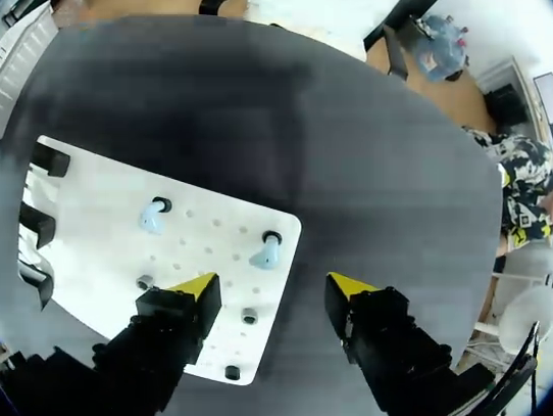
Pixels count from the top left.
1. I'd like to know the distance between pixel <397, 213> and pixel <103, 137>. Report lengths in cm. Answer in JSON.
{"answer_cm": 28.0}
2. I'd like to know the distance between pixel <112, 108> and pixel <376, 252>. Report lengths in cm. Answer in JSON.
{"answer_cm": 27.7}
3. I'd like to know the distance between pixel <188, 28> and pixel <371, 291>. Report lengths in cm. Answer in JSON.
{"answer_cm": 27.7}
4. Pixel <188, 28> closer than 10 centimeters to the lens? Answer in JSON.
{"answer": false}
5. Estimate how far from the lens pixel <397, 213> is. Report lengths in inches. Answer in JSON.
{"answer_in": 7.1}
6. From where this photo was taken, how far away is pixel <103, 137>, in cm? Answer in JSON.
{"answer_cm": 14.1}
